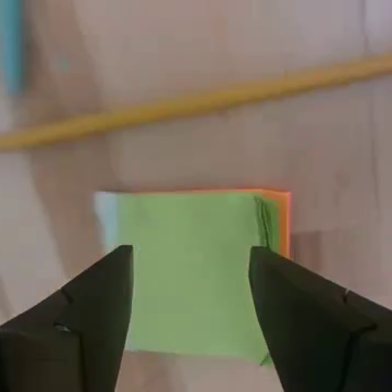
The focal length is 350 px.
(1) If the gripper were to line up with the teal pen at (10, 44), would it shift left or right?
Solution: Left.
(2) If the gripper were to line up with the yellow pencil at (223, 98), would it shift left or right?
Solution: Right.
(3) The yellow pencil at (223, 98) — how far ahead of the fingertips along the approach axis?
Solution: 3.1 cm.
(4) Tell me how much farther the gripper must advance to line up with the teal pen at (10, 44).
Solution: 4.8 cm.
